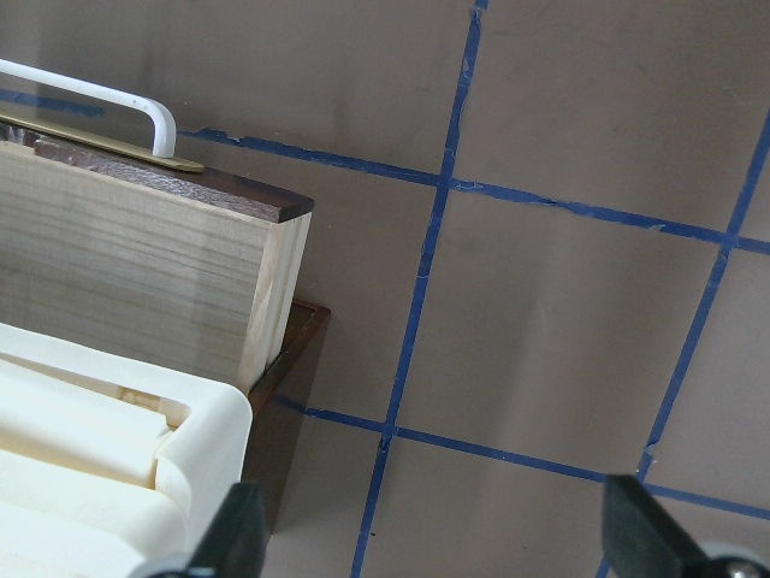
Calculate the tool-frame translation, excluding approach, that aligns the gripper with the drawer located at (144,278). left by 18.1 centimetres and up by 4.5 centimetres
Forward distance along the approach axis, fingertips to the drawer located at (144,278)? 23.1 centimetres
